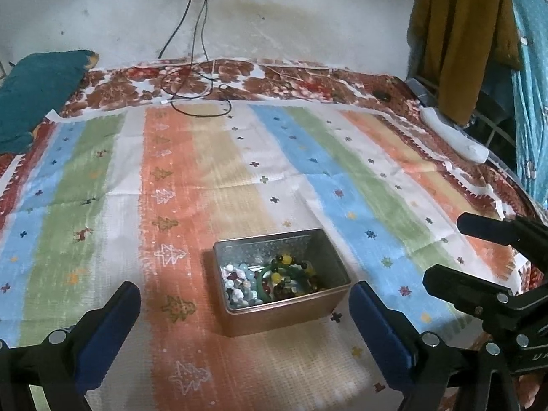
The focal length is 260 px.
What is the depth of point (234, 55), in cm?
97.9
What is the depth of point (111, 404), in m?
0.181
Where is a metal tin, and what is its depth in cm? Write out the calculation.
Pixel: (313, 246)
Opposite edges: (274, 234), (290, 325)
Span in the image = √((290 - 274)² + (325 - 234)²) = 92 px
Actual span ≈ 11.0 cm
Distance = focal length × actual span / span in the image = 260 × 11.0 / 92 = 31.1 cm
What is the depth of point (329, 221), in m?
0.425
